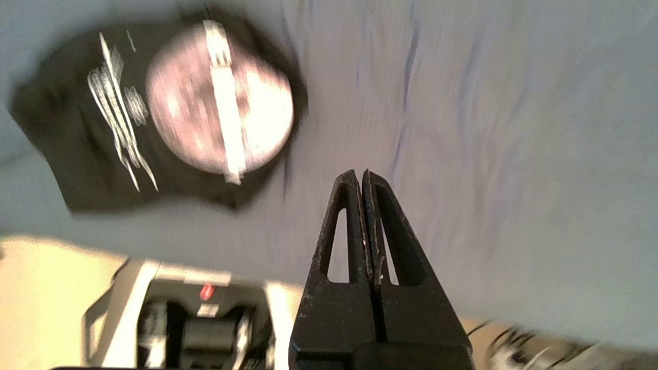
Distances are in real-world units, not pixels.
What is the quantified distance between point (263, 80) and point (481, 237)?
0.313m

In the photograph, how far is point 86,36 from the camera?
0.340 meters

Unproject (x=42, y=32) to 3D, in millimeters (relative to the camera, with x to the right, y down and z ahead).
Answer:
(-316, -170, 360)

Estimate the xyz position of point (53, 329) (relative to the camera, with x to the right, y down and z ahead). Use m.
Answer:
(-0.864, 0.447, 1.021)

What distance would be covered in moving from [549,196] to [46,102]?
56.8 cm

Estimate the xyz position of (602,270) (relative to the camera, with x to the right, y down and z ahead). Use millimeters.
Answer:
(351, 108, 418)

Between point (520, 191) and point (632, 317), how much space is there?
25.0cm

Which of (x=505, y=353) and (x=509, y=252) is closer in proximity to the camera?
(x=509, y=252)

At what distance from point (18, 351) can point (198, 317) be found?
709 mm

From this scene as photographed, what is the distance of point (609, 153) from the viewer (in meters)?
0.389

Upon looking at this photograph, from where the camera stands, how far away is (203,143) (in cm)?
33.1

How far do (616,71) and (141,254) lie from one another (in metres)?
0.607

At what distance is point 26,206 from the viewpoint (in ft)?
1.282

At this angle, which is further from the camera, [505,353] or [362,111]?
[505,353]

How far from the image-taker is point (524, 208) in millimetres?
398

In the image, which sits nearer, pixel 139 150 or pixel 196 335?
pixel 139 150

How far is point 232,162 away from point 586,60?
1.372 feet

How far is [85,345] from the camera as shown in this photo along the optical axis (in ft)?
2.648

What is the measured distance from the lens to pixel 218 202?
37.8cm

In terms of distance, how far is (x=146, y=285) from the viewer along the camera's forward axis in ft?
2.528

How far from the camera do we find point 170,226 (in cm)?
39.0
